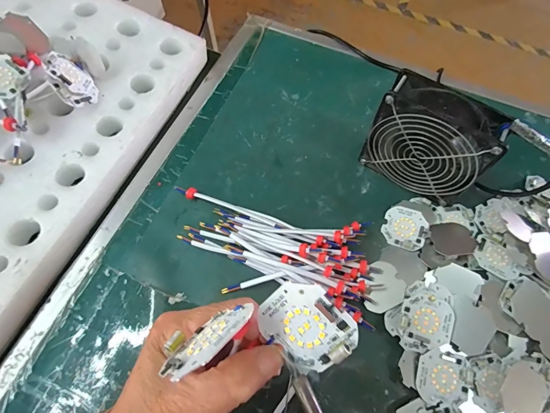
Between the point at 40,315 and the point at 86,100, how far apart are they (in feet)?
0.76

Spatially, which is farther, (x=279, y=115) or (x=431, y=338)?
(x=279, y=115)

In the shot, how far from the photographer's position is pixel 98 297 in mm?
337

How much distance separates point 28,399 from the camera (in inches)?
11.84

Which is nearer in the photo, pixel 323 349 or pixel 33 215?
pixel 323 349

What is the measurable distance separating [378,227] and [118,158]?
298 millimetres

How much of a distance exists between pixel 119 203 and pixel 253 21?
13.55 inches

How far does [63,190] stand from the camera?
35.4 centimetres

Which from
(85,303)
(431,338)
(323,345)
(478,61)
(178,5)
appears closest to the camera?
(323,345)

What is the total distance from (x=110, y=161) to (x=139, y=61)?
0.477ft

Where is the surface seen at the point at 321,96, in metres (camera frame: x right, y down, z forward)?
(0.065, -0.152, 0.452)

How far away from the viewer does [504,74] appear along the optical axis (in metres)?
1.35

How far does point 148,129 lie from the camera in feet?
1.32

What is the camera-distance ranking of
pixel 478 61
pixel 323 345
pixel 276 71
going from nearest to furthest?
pixel 323 345 < pixel 276 71 < pixel 478 61

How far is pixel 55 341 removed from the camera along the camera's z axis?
1.047ft

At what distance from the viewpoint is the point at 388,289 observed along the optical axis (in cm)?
33.0

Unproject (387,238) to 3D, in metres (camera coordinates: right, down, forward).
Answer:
(0.127, 0.035, 0.363)

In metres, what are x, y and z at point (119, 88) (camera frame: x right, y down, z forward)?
(-0.185, -0.142, 0.407)

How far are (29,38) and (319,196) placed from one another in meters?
0.38

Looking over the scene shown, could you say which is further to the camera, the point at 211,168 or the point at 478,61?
the point at 478,61

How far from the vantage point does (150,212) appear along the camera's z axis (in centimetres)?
37.7

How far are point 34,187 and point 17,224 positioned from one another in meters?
0.04

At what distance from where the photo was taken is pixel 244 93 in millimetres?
456
